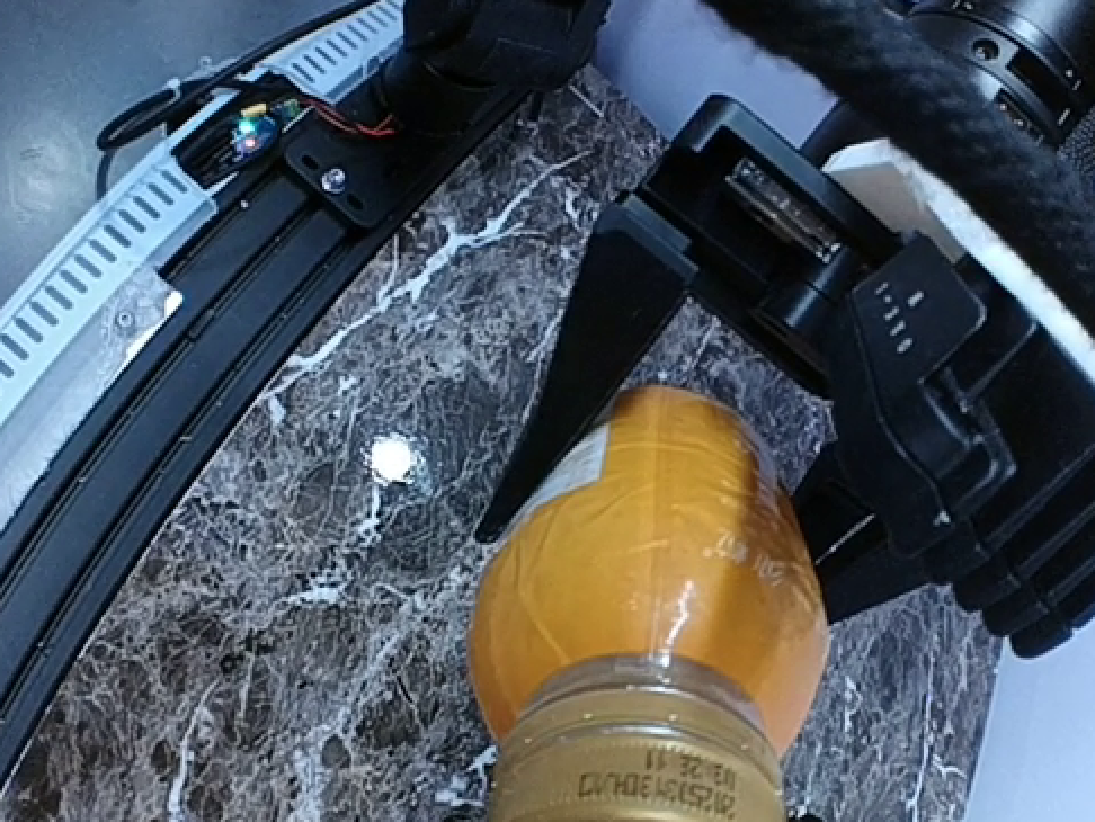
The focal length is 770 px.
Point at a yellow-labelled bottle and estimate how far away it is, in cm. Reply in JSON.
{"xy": [647, 633], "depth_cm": 10.6}
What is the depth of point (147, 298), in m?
0.318
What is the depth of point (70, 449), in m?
0.287
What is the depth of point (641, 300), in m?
0.134
